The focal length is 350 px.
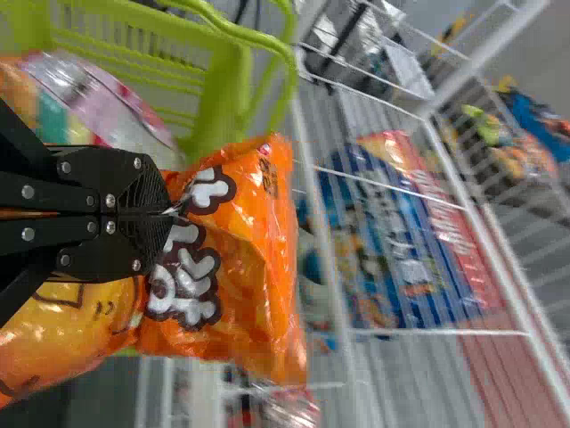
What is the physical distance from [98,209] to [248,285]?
2.99 inches

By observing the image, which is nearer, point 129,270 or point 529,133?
point 129,270

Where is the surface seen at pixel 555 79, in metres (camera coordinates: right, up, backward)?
(1.277, 0.635, -1.668)

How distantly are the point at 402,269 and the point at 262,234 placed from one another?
11.54 inches

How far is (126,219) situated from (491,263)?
16.65 inches

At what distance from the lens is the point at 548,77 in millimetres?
1658

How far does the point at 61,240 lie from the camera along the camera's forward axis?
0.103m

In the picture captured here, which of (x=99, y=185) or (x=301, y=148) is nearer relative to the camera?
(x=99, y=185)

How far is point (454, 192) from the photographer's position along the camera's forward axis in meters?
0.478

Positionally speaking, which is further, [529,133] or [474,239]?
[529,133]

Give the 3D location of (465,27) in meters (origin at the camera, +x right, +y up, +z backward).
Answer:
(0.998, 1.048, -1.967)

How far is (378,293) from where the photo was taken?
1.372ft

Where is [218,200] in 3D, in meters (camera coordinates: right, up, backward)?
(-0.033, 0.005, -0.164)

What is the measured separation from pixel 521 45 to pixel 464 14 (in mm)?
492

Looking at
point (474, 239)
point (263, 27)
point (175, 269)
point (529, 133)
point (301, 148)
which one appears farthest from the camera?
point (263, 27)

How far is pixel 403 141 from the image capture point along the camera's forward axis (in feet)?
1.658

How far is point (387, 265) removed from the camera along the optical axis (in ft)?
1.384

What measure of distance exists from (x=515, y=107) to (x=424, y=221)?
1.321m

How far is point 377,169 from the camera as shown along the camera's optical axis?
1.532 feet

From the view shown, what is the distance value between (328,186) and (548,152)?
1258 mm

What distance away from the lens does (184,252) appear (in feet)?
0.568

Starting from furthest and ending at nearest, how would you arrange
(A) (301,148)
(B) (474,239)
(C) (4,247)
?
1. (B) (474,239)
2. (A) (301,148)
3. (C) (4,247)

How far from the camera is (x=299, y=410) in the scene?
532 mm
